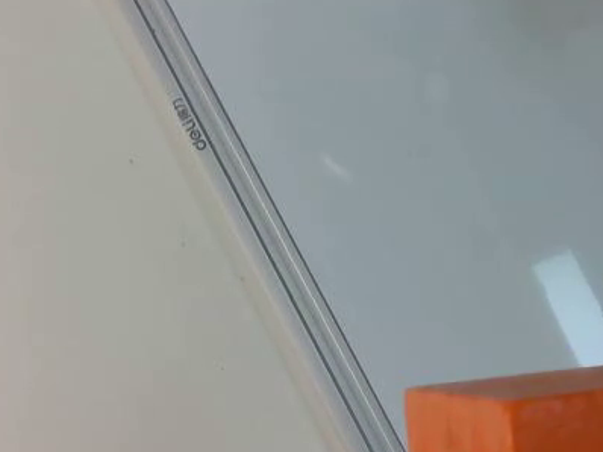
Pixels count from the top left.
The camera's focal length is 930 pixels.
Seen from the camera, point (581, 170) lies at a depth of 356 millimetres.
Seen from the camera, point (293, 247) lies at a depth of 345 millimetres.
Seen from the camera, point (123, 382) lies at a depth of 331 millimetres.
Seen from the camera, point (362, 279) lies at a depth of 342 millimetres.
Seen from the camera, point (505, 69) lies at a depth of 367 millimetres.
